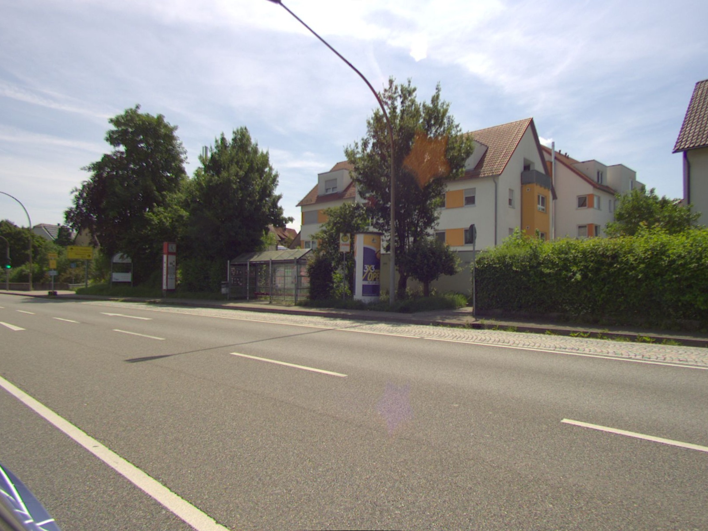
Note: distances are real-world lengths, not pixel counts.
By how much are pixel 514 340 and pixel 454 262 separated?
8566mm

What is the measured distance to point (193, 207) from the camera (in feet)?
86.6

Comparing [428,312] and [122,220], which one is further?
[122,220]

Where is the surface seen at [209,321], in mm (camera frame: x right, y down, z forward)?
(-5020, 1878, 15404)

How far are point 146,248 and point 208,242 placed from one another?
8595mm

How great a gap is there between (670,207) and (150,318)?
73.0 feet

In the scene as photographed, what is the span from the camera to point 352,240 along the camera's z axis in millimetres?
20120

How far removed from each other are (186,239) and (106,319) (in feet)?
42.3

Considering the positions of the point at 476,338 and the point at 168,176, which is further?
the point at 168,176

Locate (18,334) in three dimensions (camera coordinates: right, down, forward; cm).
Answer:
(-914, 184, 1215)

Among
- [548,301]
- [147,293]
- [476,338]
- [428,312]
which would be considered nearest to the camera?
[476,338]

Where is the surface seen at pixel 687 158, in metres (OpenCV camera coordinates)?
(16.30, -5.10, 21.36)

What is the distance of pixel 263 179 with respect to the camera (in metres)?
29.7

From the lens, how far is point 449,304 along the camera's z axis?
690 inches

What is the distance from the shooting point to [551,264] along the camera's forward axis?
12853mm

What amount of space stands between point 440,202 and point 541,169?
812 inches

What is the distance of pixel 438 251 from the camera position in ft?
57.7

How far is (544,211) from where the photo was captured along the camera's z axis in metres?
34.5

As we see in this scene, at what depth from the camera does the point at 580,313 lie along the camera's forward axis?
1228 cm

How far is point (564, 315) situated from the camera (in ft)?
41.5

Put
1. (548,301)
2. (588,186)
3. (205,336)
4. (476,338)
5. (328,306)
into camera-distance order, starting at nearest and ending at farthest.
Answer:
(476,338) < (205,336) < (548,301) < (328,306) < (588,186)

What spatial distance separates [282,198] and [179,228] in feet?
21.9

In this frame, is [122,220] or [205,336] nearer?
[205,336]
